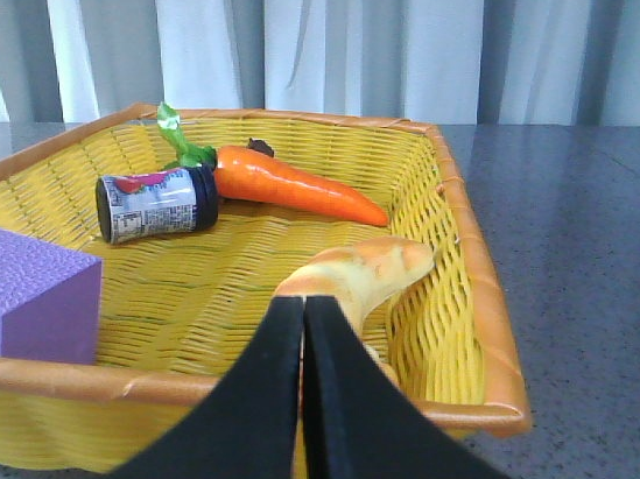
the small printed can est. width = 0.042 metres.
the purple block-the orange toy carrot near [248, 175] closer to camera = The purple block.
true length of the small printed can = 0.081 metres.
